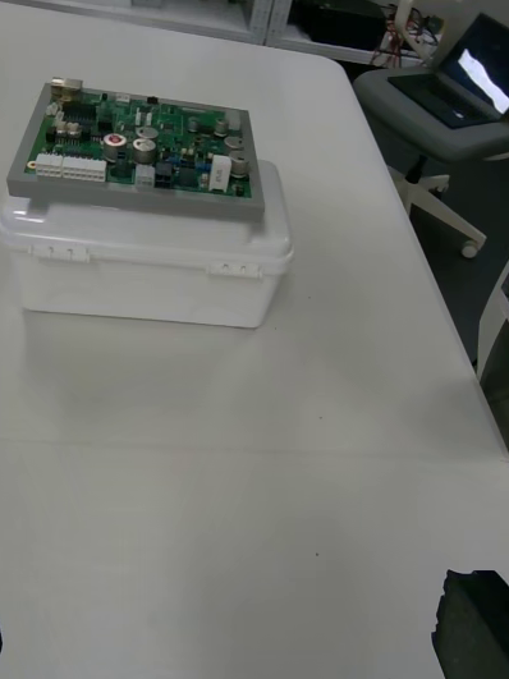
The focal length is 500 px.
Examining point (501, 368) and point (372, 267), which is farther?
point (372, 267)

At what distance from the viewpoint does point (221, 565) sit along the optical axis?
0.357m

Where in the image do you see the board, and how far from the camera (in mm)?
(140,156), 394 mm

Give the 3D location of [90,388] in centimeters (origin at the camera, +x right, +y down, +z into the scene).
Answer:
(-14.3, 4.2, 42.9)

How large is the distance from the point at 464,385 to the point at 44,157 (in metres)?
0.449

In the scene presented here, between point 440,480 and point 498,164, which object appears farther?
point 498,164

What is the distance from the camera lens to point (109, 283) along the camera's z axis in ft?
1.445

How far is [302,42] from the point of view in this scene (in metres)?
2.544

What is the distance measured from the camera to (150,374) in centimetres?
45.3

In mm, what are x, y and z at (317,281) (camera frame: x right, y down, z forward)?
(72, -66, 588)

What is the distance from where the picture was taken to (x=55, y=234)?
39.3cm

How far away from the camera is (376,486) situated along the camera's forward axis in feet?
1.407

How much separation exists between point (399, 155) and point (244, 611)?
6.343ft

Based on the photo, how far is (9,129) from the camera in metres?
0.655

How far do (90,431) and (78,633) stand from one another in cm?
15.0

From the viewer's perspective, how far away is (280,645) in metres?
0.331

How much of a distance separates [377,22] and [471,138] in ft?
4.616
